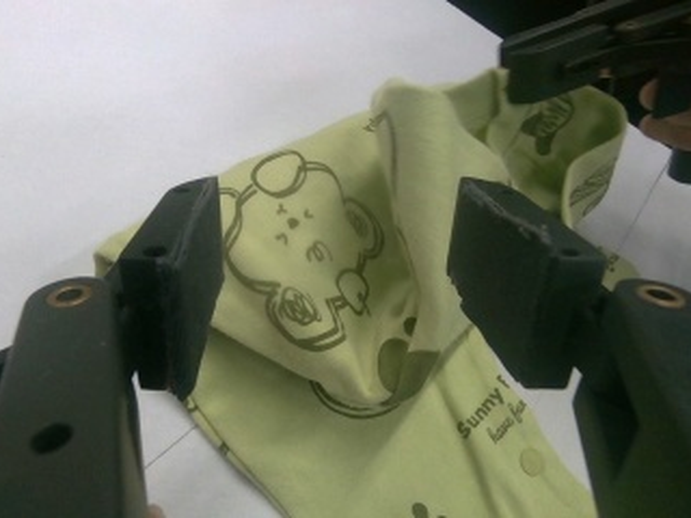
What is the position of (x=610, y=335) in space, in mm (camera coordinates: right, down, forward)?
(41, 12, 76)

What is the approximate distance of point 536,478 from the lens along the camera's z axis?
182 millimetres

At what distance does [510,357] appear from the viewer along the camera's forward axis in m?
0.093

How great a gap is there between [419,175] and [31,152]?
172mm

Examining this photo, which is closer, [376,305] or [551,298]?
[551,298]

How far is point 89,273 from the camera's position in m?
0.176

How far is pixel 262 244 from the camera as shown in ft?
0.561

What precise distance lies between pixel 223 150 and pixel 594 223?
0.256m

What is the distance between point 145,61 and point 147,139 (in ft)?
0.234

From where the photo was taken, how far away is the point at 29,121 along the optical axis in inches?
8.28

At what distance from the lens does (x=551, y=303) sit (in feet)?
0.273

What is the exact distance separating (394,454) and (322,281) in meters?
0.070

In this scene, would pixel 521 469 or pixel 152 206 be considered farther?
pixel 152 206

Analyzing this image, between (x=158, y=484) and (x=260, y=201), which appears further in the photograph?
(x=260, y=201)

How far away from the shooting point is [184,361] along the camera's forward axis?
0.080 metres

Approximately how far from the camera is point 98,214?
0.194m

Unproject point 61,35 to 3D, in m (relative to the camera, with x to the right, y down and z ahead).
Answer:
(-0.165, -0.130, 0.258)

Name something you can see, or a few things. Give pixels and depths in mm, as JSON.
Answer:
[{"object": "green trousers", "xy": [357, 324], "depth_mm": 184}]
